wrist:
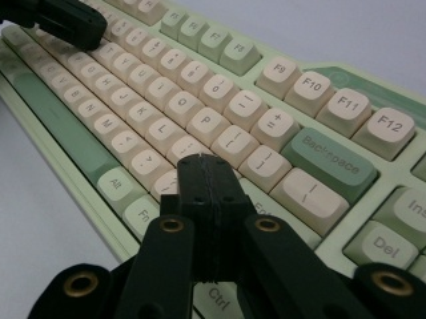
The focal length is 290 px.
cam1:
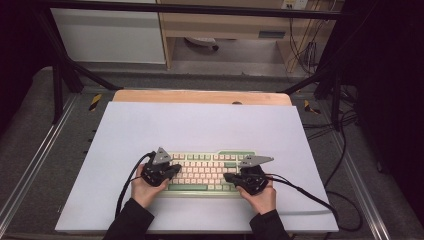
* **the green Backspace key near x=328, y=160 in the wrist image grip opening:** 0.7 in
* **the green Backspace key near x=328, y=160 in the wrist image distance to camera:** 4.8 in
